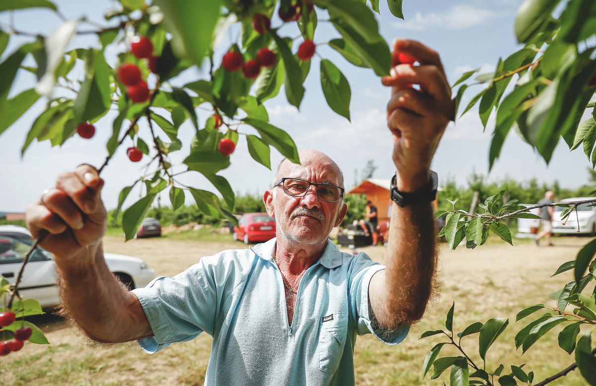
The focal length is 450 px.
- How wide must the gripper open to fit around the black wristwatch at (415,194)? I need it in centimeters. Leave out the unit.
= 4.5
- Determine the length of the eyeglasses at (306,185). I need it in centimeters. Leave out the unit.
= 15.0
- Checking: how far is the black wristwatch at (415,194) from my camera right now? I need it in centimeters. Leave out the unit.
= 55.6
